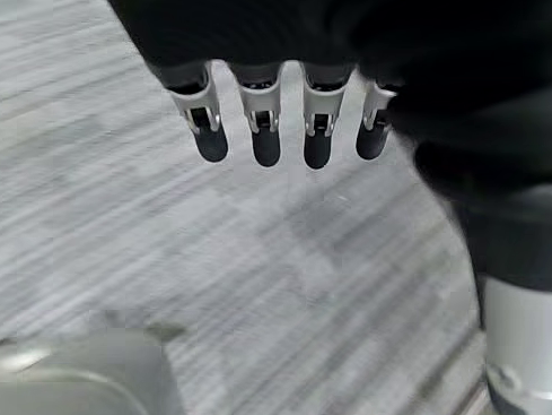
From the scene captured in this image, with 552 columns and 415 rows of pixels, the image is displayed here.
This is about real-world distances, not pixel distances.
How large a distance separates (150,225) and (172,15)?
0.606m

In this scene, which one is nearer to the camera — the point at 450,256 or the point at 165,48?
the point at 165,48

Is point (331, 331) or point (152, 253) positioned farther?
point (331, 331)

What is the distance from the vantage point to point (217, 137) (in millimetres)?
171

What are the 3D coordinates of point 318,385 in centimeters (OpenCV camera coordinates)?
(8.3, 34.5, 65.5)

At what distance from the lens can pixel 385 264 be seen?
78.7 cm

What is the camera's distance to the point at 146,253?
2.053ft

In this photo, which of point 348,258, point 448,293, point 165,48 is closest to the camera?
point 165,48

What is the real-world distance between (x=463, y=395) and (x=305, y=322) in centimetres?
44.8

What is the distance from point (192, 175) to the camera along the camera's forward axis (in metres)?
0.692

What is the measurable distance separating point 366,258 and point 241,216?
296 mm

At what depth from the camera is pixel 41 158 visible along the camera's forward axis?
2.033ft

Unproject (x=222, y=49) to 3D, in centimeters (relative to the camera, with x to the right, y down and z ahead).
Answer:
(-1.1, -3.4, 8.3)

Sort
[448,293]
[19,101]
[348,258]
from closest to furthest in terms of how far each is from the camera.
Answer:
[19,101]
[348,258]
[448,293]

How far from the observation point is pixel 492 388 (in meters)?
0.060

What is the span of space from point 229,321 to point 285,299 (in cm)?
11.4

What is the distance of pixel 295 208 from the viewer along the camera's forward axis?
0.745 m

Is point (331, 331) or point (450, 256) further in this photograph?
point (450, 256)

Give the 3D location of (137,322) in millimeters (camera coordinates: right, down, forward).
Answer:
(-224, 189, 590)

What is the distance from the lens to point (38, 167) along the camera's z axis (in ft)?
2.015

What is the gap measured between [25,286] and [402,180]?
776 millimetres

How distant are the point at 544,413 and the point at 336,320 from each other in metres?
0.688

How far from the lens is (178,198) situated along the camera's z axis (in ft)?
2.205
